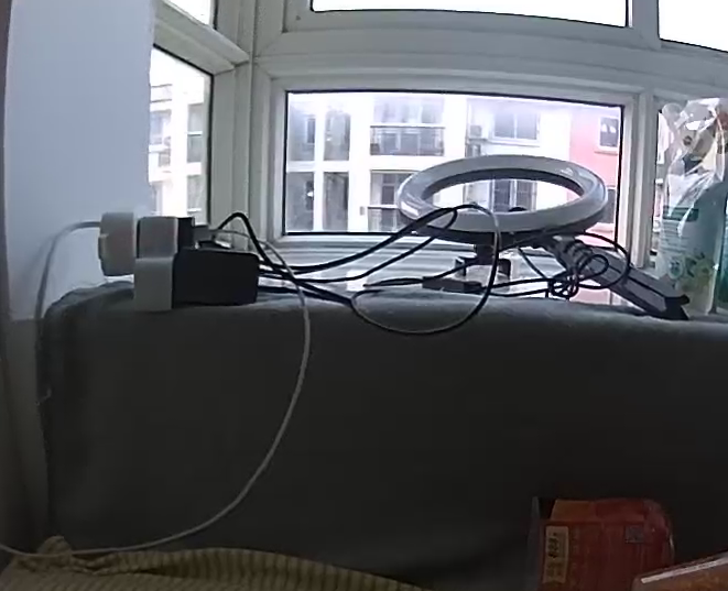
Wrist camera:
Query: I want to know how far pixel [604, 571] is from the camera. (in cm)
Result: 40 cm
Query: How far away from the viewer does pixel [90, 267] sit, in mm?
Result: 608 mm
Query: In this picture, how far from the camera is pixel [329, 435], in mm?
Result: 479 mm
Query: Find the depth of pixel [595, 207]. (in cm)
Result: 74 cm
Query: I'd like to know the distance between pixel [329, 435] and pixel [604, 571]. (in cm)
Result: 21 cm
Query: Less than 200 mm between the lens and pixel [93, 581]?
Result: No
